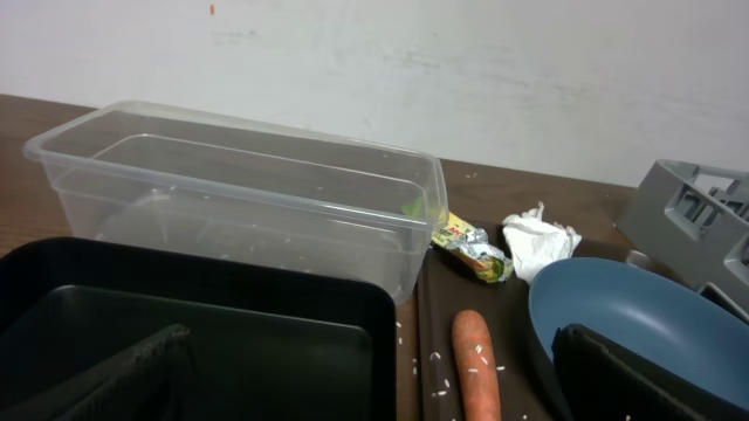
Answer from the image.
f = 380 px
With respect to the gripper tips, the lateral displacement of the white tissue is 17.7 centimetres to the right.
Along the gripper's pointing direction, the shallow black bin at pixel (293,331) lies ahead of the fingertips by 14.8 centimetres.
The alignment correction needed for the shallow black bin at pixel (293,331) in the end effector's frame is 6.4 centimetres to the left and 13.7 centimetres down.
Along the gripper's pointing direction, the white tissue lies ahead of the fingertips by 27.9 centimetres.
